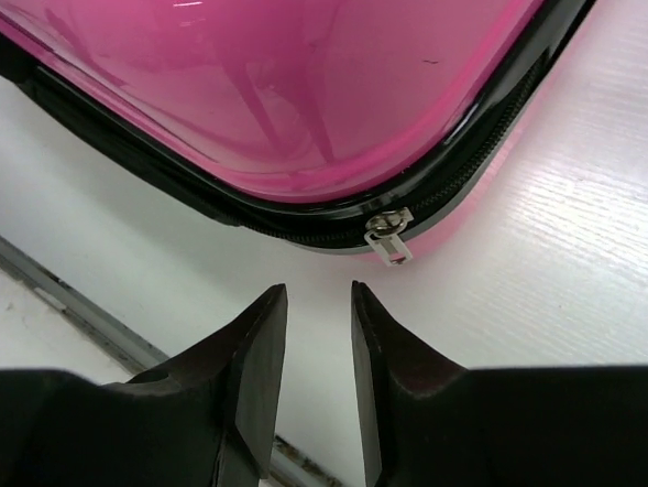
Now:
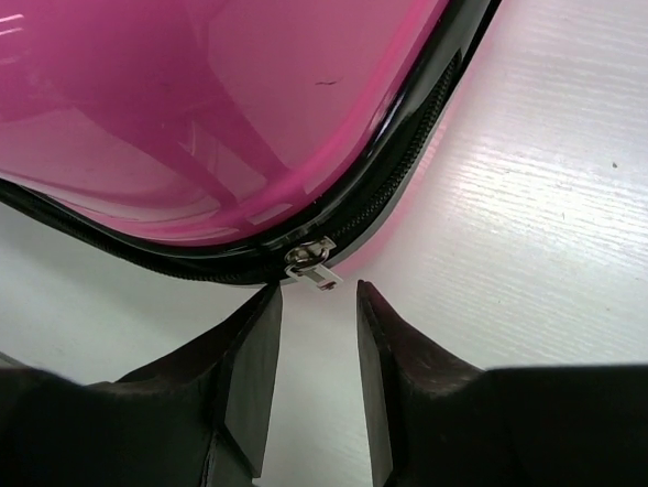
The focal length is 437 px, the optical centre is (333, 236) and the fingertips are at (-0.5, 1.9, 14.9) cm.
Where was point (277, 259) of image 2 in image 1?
[358, 226]
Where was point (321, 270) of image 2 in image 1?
[396, 241]
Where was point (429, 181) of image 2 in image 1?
[499, 182]
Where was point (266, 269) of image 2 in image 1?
[347, 234]
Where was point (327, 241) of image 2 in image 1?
[406, 213]
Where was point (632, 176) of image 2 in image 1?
out of view
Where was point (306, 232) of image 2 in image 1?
[388, 202]
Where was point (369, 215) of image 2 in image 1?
[447, 193]
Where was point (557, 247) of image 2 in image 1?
[627, 258]
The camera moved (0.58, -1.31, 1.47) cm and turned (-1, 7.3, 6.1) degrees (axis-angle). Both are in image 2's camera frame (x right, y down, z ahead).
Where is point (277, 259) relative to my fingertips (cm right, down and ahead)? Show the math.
Match in image 1: (358, 226)
Lens distortion: small
With the camera's turn undone = (358, 226) rotated by (1, -7.3, -6.1) degrees = (301, 219)
Disparity in y = 219 - 259 = -40 px
Pixels from centre = 219 - 236 = -17 px
Depth = (focal length * move down - pixels from centre * move ahead) / disparity = (437 * (-1.31) - (-17) * 1.47) / (-40) = (-572.47 - (-24.99)) / (-40) = -547.48 / (-40) = 13.7 cm
Right of the camera = (x - centre x) * depth / focal length = (277 - 333) * 13.7 / 437 = -1.8 cm
Down from the camera = (y - centre y) * depth / focal length = (259 - 236) * 13.7 / 437 = 0.7 cm
Offset = (right, down, depth) - fingertips = (-1.8, 0.7, 13.7) - (-0.5, 1.9, 14.9) = (-1.3, -1.2, -1.2) cm
Would closing now pinch that exact spot? maybe
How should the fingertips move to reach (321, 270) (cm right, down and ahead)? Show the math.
Match in image 1: (396, 241)
Lens distortion: small
With the camera's turn undone = (396, 241) rotated by (1, -7.3, -6.1) degrees = (340, 230)
Disparity in y = 230 - 270 = -40 px
Pixels from centre = 230 - 236 = -6 px
Depth = (focal length * move down - pixels from centre * move ahead) / disparity = (437 * (-1.31) - (-6) * 1.47) / (-40) = (-572.47 - (-8.82)) / (-40) = -563.65 / (-40) = 14.1 cm
Right of the camera = (x - centre x) * depth / focal length = (321 - 333) * 14.1 / 437 = -0.4 cm
Down from the camera = (y - centre y) * depth / focal length = (270 - 236) * 14.1 / 437 = 1.1 cm
Offset = (right, down, depth) - fingertips = (-0.4, 1.1, 14.1) - (-0.5, 1.9, 14.9) = (0.1, -0.8, -0.8) cm
Would closing now pinch that exact spot? maybe
